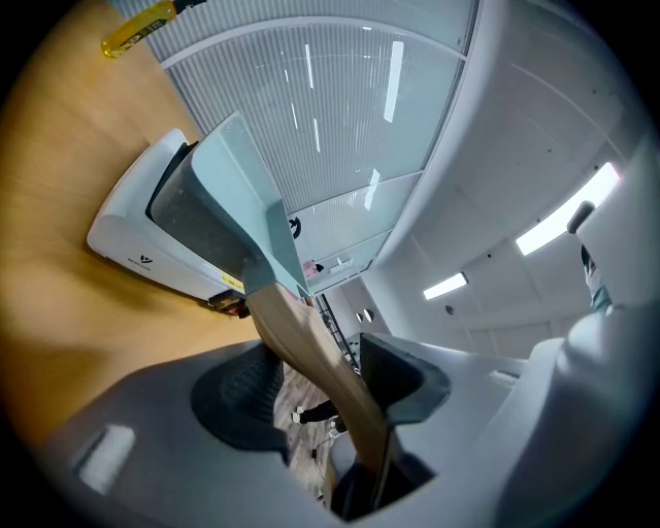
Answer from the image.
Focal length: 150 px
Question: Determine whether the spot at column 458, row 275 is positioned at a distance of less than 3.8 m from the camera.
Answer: yes

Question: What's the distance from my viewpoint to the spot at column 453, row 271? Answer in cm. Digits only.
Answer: 242.2

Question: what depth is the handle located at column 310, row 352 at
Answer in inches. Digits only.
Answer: 3.1

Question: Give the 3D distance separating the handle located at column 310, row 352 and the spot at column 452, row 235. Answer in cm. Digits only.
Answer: 306.8

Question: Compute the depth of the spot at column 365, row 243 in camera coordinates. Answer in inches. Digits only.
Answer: 91.4

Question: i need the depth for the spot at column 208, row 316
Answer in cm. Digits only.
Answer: 23.0

